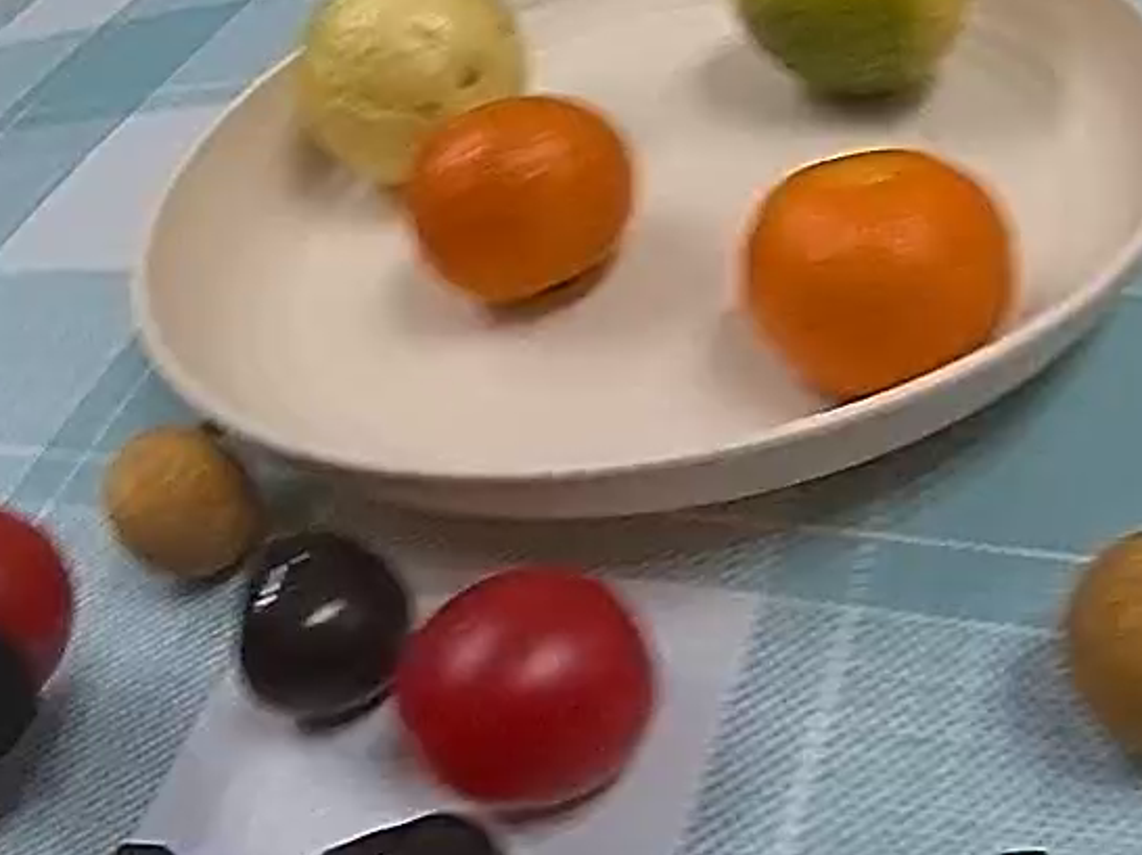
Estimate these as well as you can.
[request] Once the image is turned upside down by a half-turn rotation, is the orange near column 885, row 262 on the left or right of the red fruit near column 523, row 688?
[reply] Left.
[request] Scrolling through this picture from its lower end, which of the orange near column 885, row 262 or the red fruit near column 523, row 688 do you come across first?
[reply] The red fruit.
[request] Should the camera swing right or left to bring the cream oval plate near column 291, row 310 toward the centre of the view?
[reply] Left.
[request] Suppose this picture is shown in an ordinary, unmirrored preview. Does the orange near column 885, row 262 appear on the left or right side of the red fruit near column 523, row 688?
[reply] Right.
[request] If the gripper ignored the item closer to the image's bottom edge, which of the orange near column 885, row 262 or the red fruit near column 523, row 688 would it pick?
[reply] The orange.
